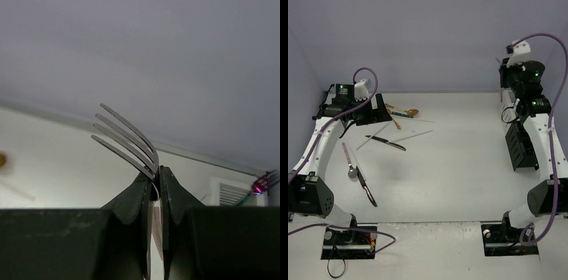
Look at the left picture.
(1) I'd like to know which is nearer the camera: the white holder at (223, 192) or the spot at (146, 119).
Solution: white holder at (223, 192)
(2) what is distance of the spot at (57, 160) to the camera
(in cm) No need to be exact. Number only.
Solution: 56
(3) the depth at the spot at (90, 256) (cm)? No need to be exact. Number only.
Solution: 3
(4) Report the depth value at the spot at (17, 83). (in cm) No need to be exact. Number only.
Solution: 57
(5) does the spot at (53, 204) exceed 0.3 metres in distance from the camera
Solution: Yep.
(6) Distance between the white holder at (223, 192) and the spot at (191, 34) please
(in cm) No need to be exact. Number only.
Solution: 30
